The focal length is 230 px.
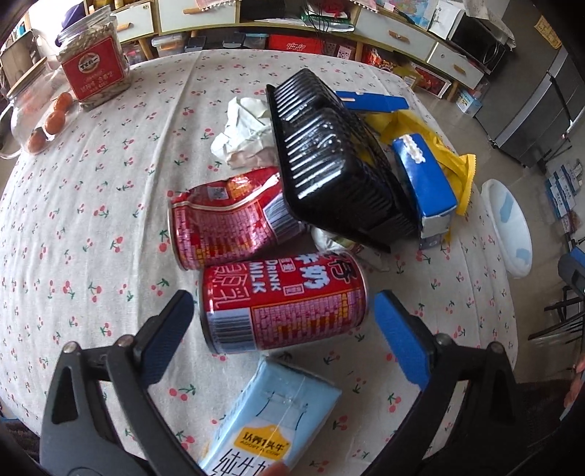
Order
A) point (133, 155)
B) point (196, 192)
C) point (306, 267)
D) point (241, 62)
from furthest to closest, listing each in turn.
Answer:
point (241, 62) → point (133, 155) → point (196, 192) → point (306, 267)

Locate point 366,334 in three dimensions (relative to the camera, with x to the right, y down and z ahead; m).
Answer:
(0.061, 0.076, 0.144)

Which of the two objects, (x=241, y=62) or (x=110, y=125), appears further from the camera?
(x=241, y=62)

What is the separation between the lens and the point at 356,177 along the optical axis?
86 mm

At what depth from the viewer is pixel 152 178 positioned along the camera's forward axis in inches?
6.61

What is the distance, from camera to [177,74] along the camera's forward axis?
23.9 centimetres

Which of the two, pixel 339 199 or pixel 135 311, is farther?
pixel 135 311

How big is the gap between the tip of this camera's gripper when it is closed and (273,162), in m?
0.08

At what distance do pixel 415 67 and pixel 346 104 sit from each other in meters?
1.35

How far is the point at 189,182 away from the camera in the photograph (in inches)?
6.98

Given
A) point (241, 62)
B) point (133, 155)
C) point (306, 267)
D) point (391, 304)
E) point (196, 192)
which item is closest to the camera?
point (391, 304)

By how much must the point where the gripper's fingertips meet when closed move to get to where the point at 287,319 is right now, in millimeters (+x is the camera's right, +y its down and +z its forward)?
(2, 7, -31)

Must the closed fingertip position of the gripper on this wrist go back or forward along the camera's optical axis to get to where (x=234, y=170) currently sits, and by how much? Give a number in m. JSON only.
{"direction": "forward", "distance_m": 0.057}

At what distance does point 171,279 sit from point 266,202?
8.6 cm

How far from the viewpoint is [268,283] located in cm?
10.4

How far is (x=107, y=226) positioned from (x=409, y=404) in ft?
0.95

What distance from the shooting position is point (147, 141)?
18.5 centimetres

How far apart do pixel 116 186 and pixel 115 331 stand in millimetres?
125

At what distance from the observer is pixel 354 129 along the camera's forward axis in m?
0.11

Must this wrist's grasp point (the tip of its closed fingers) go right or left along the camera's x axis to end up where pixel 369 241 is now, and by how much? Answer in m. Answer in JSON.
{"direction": "right", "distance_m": 0.055}

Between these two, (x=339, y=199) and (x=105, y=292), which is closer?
(x=339, y=199)

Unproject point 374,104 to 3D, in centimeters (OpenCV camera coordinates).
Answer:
(7.7, -10.7, 15.9)

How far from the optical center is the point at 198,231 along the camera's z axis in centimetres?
11.8

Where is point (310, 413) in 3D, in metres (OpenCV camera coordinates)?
(0.015, 0.096, 0.089)

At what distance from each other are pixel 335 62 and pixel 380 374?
43.1cm

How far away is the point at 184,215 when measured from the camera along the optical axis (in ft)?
0.39

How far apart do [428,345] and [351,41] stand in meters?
1.33
